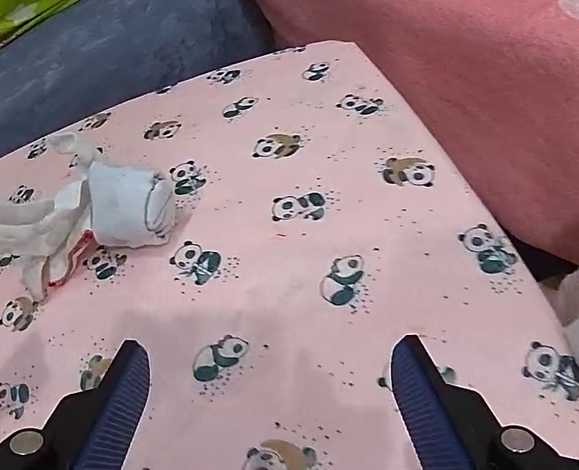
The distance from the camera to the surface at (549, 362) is 0.195 m.
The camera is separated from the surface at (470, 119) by 0.437 m.
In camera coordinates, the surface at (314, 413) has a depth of 0.209 m.
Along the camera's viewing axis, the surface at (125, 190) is 0.272 m out.
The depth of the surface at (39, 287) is 0.287 m.
